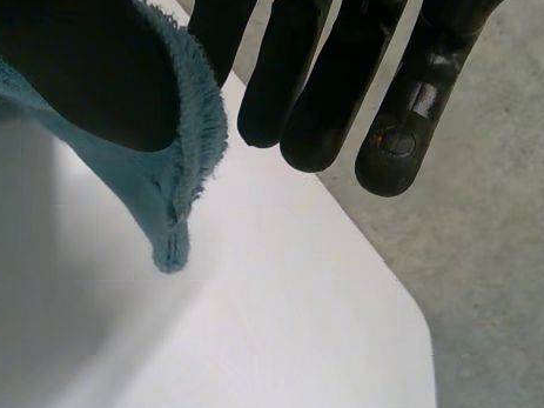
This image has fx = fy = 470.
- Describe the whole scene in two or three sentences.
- Black robotic fingers reach in from the top of the view, with a fuzzy teal cloth beside them on the left. Below them is a smooth white surface with an angled corner. A mottled grey floor shows on the right.
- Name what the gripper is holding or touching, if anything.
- A teal cloth
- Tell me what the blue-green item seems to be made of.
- It seems to be made of a soft, fuzzy fabric.
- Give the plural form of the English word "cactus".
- Cacti or cactuses
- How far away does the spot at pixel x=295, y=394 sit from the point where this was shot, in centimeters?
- Around 33.0 centimeters.
